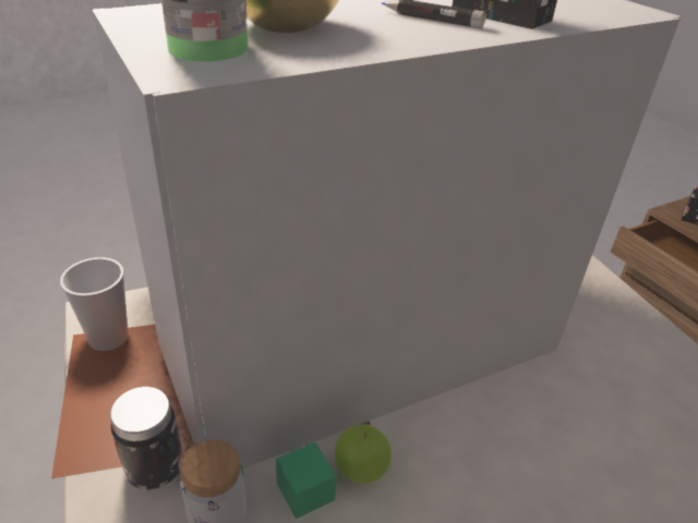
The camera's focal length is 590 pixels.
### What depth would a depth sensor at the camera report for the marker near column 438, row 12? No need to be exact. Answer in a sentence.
The distance from the camera to the marker near column 438, row 12 is 53 centimetres.

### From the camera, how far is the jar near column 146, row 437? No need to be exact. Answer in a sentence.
The depth of the jar near column 146, row 437 is 57 centimetres.

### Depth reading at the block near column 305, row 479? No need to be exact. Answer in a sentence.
The depth of the block near column 305, row 479 is 60 centimetres.

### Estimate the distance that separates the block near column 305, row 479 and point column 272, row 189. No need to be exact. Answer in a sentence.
The distance separating the block near column 305, row 479 and point column 272, row 189 is roughly 31 centimetres.

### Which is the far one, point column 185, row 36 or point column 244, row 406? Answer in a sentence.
Of the two, point column 185, row 36 and point column 244, row 406, the farther is point column 244, row 406.

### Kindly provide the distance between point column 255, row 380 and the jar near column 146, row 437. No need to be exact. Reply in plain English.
Straight-line distance, point column 255, row 380 to the jar near column 146, row 437: 12 centimetres.

